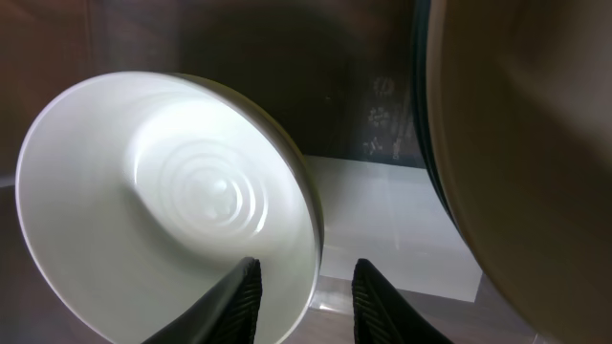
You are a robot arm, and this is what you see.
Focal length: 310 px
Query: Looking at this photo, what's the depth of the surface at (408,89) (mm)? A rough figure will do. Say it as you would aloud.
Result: one hundred forty-nine millimetres
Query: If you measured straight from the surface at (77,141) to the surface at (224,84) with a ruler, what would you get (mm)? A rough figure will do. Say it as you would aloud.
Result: seventy-two millimetres
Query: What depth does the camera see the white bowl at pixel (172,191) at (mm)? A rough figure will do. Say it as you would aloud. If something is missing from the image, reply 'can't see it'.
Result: one hundred sixty-seven millimetres
